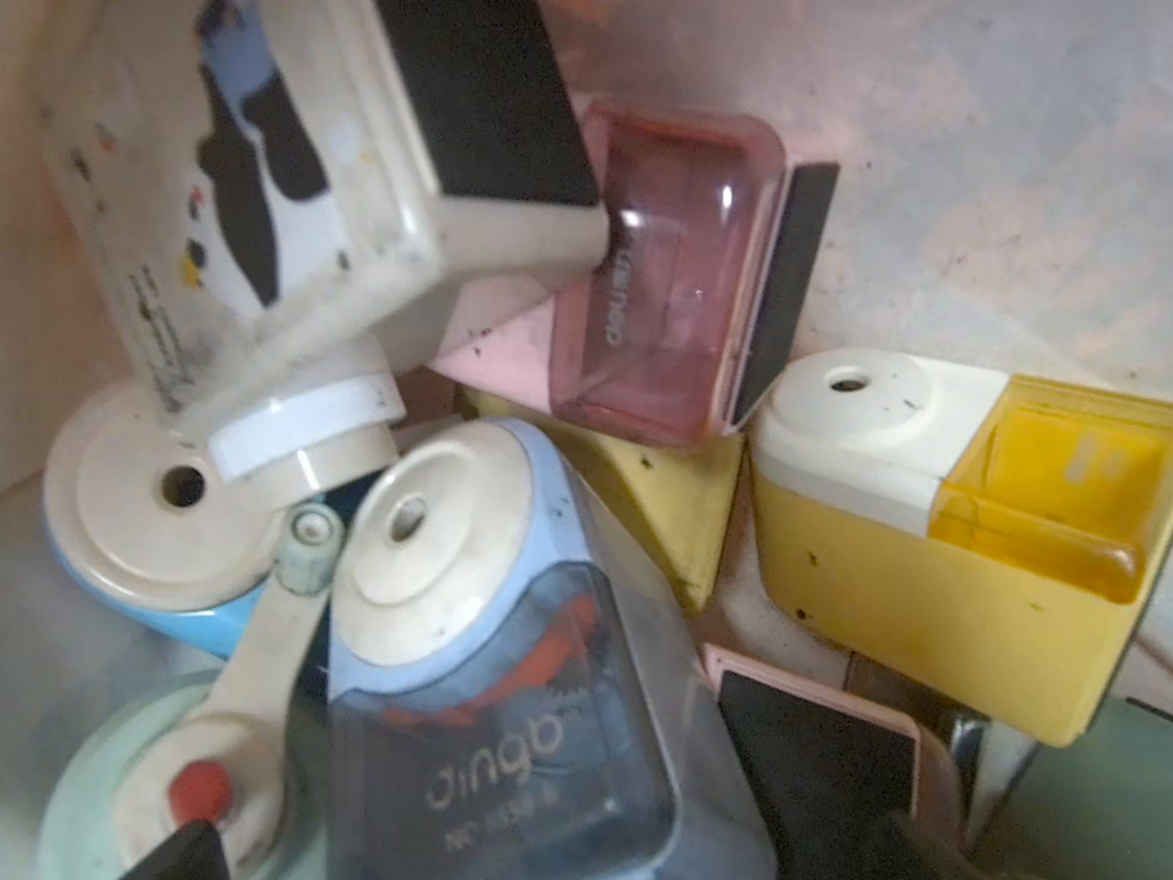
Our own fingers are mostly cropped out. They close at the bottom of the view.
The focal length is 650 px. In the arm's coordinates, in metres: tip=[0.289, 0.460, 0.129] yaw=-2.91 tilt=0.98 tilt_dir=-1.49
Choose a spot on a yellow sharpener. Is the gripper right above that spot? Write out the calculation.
Yellow sharpener: pixel (971, 502)
Spot straight below the gripper: (544, 863)
Error right in the picture ≈ 0.082 m
Error up in the picture ≈ 0.059 m
Picture right, in the arm's axes = (cos(yaw), sin(yaw)) = (cos(-2.91), sin(-2.91)) = (-0.973, -0.230)
Picture up, in the arm's axes = (-sin(yaw), cos(yaw)) = (0.230, -0.973)
Move = error right × picture right + error up × picture up = 0.082 × (-0.973, -0.230) + 0.059 × (0.230, -0.973) = (-0.066, -0.076) m
New position = tip + move = (0.289, 0.460) + (-0.066, -0.076) = (0.223, 0.384) m
Length of the move = √((-0.066)² + (-0.076)²) = 0.101 m
Lined up (within 0.02 m)? 0.101 ≥ 0.02, so no
